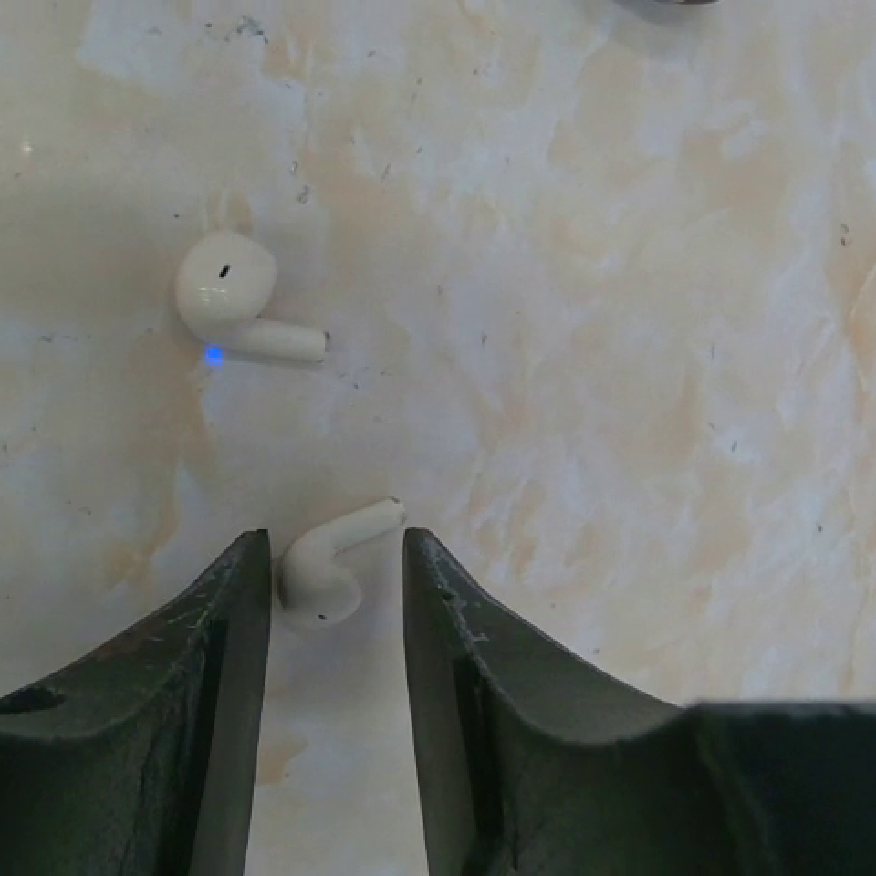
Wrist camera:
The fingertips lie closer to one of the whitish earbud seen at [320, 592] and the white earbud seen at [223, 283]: the whitish earbud.
